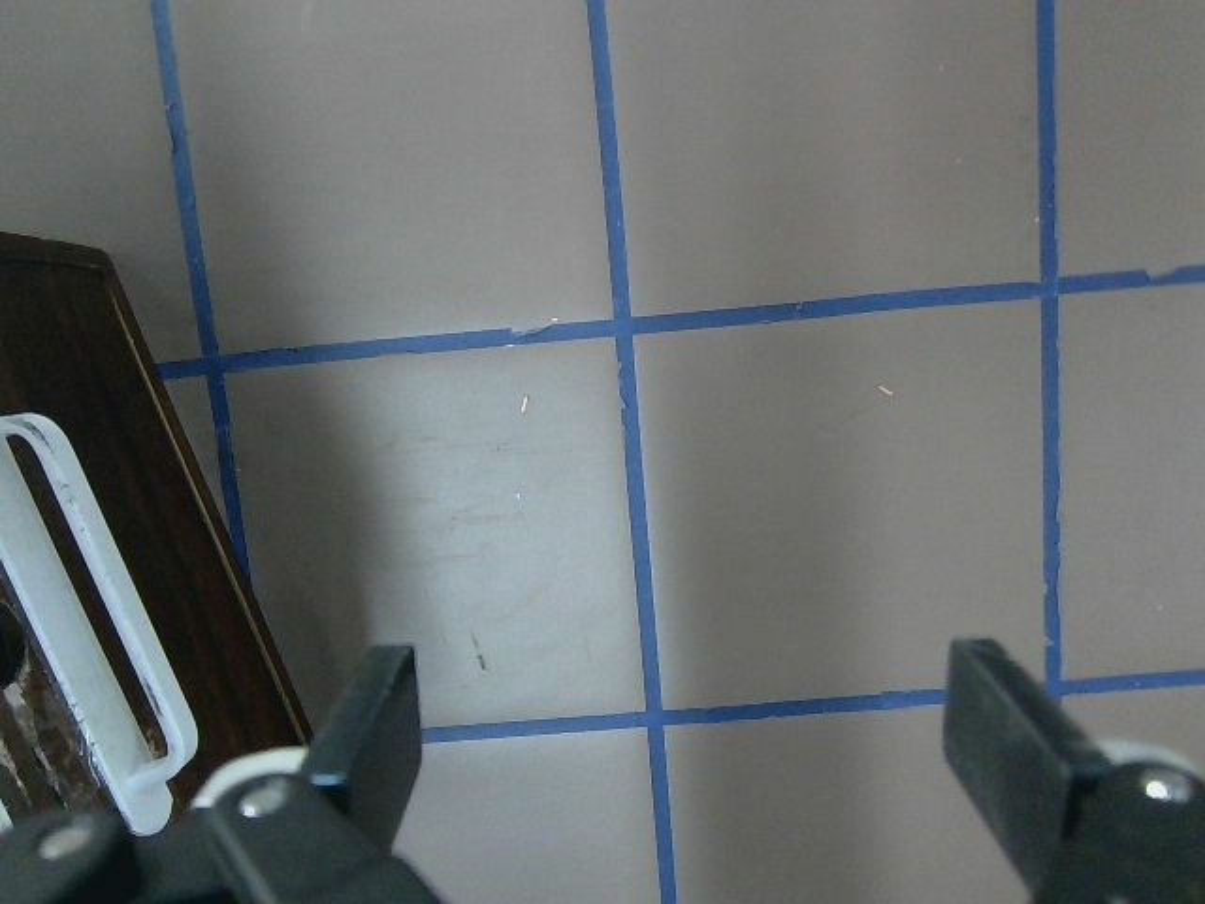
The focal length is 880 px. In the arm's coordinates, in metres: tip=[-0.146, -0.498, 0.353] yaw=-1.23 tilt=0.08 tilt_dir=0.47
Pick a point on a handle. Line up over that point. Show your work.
Handle: pixel (112, 586)
Going straight down, the gripper lands at: (659, 441)
Offset right in the picture ~ -0.221 m
Offset up in the picture ~ -0.036 m
Picture right, in the arm's axes = (cos(yaw), sin(yaw)) = (cos(-1.23), sin(-1.23)) = (0.334, -0.942)
Picture up, in the arm's axes = (-sin(yaw), cos(yaw)) = (0.942, 0.334)
Move = offset right * picture right + offset up * picture up = -0.221 * (0.334, -0.942) + (-0.036) * (0.942, 0.334) = (-0.108, 0.196) m
New position = tip + move = (-0.146, -0.498) + (-0.108, 0.196) = (-0.254, -0.302) m
Distance to move = sqrt((-0.108)**2 + 0.196**2) = 0.224 m
Lined up to begin with (within 0.02 m)? 0.224 >= 0.02, so no
